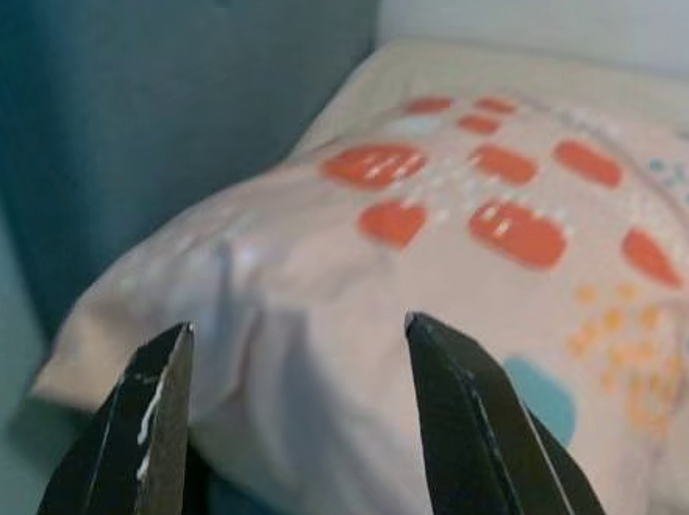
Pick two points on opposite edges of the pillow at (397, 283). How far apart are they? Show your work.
Actual size ≈ 30.8 cm
Endpoints: (238, 185), (660, 445)
Size in the image = √((660 - 238)² + (445 - 185)²) = 496 px
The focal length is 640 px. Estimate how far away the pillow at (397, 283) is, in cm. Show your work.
Depth = focal length · actual size / size in the image = 640 · 30.8 / 496 = 39.7 cm
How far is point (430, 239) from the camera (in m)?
0.408
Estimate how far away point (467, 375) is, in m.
0.088
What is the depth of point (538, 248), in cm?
41.8
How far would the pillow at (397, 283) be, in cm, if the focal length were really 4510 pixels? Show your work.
Depth = focal length · actual size / size in the image = 4510 · 30.8 / 496 = 280.1 cm
